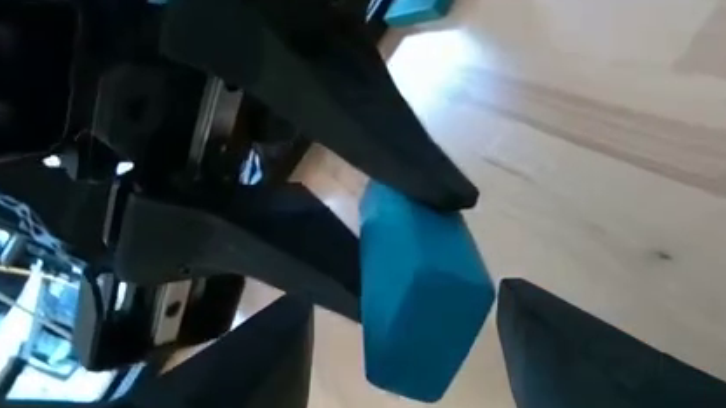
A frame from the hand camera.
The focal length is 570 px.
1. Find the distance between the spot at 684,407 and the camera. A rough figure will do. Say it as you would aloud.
sixty-one millimetres
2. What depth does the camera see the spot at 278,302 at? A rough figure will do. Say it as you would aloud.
ninety-two millimetres
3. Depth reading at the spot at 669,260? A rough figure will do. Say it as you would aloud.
two hundred nineteen millimetres
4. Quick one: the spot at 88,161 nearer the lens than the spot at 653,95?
yes
